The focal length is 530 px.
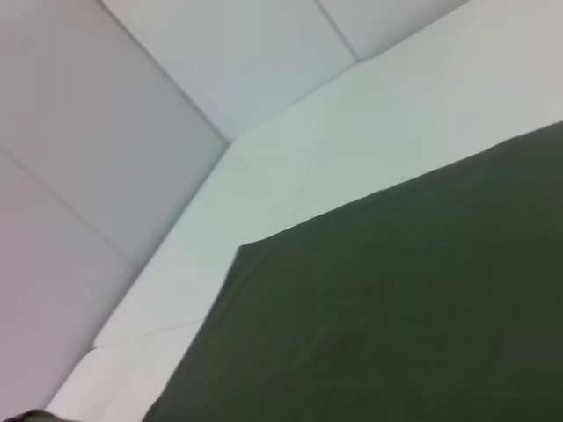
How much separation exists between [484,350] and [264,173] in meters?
0.649

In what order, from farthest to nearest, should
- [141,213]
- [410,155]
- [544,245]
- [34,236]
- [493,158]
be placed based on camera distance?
1. [141,213]
2. [34,236]
3. [410,155]
4. [493,158]
5. [544,245]

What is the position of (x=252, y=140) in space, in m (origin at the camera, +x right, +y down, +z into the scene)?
(-0.076, -0.162, 1.186)

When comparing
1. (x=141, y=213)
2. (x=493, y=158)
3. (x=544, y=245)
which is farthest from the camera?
(x=141, y=213)

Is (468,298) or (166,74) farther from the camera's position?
(166,74)

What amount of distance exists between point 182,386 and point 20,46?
720 mm

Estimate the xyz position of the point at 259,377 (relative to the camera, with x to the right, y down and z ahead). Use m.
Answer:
(-0.026, 0.157, 0.509)

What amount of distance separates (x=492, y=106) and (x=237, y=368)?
0.387 metres

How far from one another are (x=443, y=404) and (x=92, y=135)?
883mm

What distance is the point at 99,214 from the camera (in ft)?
3.307

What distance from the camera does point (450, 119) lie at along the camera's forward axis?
622mm

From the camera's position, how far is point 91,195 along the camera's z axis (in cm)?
100.5

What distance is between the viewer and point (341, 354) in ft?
1.476

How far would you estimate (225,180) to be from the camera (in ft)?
3.619

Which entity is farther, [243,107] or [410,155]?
[243,107]

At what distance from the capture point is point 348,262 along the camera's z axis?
21.55 inches

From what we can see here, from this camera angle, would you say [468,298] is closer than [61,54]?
Yes

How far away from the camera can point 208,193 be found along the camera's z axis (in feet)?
3.676

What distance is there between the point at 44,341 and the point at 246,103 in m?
0.631

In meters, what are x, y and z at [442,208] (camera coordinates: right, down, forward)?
(0.147, -0.004, 0.504)

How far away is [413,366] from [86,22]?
99.1cm

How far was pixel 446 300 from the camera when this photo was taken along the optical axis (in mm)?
412

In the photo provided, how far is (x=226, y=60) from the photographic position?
1.124 meters
